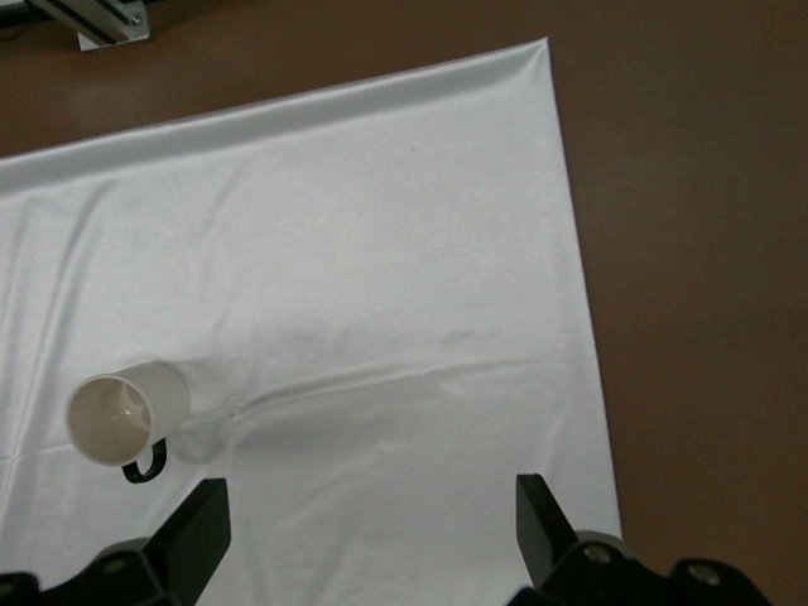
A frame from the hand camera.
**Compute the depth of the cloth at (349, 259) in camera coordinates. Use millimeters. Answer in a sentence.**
Looking through the camera, the cloth at (349, 259) is about 552 mm away.

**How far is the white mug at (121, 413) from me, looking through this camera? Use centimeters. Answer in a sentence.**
Relative to the camera, the white mug at (121, 413) sits at a depth of 54.9 cm.

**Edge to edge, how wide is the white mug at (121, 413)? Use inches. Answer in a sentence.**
Measured across, the white mug at (121, 413) comes to 4.0 in.

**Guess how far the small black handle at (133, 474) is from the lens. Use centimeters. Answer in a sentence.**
In camera coordinates, the small black handle at (133, 474) has a depth of 51.6 cm.

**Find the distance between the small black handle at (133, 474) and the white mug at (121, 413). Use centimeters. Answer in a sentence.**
The estimated distance from the white mug at (121, 413) to the small black handle at (133, 474) is 7.3 cm.

